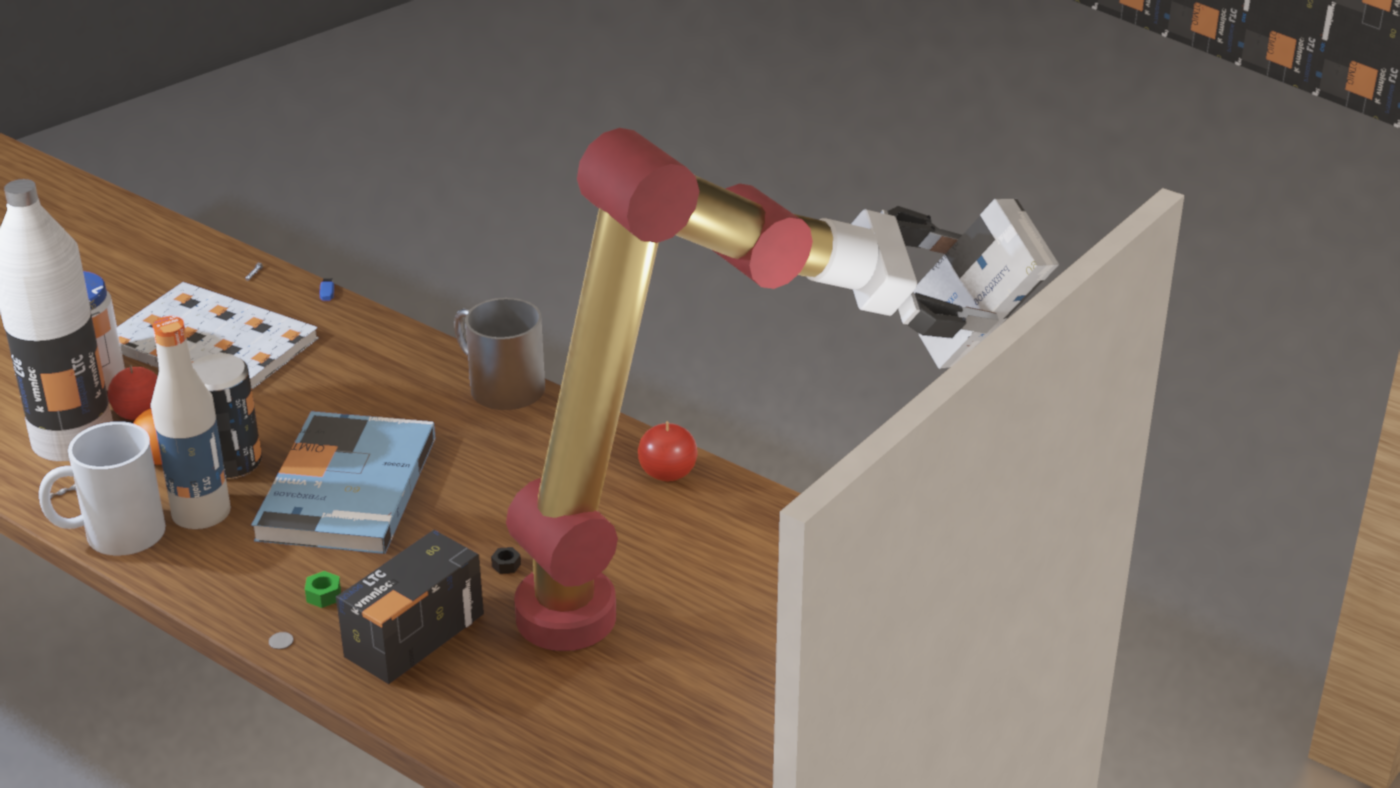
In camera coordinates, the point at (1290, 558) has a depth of 11 feet.
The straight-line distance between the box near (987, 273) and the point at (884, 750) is 2 feet.
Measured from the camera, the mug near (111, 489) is 7 feet away.
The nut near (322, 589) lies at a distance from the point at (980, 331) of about 2 feet.
